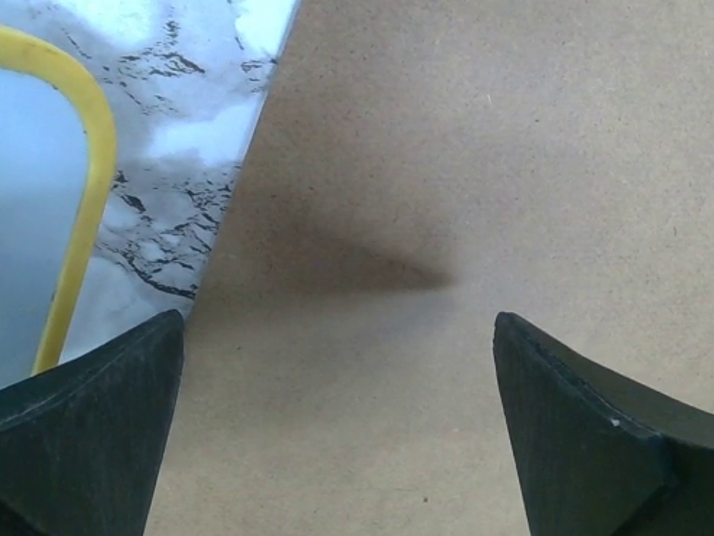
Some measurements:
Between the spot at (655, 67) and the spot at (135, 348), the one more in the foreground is the spot at (135, 348).
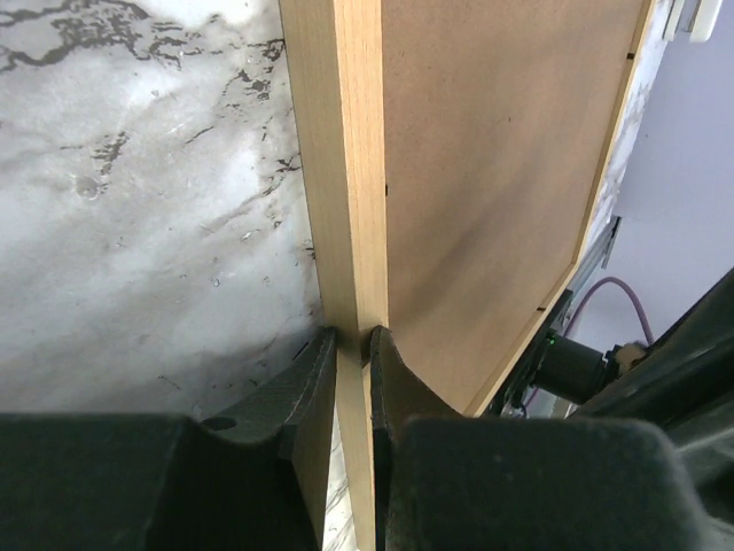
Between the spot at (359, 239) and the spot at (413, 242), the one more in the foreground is the spot at (359, 239).
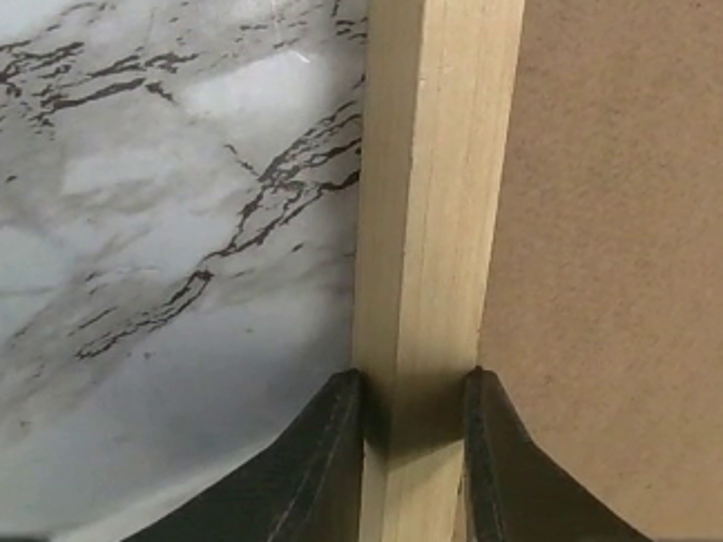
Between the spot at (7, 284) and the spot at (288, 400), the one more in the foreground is the spot at (7, 284).
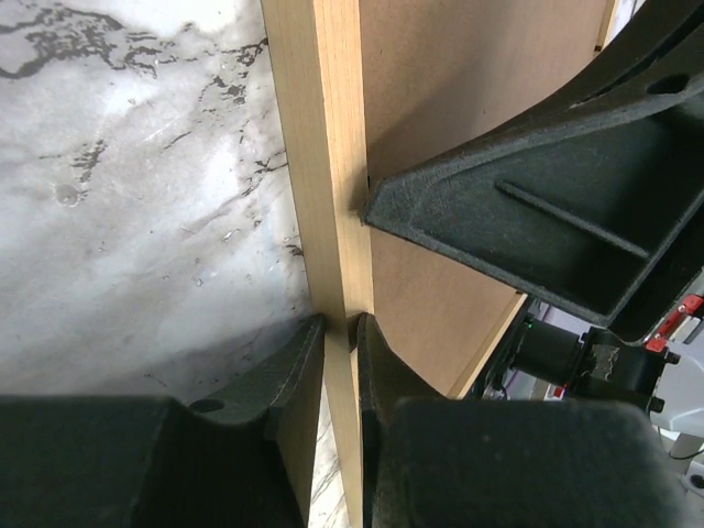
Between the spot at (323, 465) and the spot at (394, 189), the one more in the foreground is the spot at (394, 189).
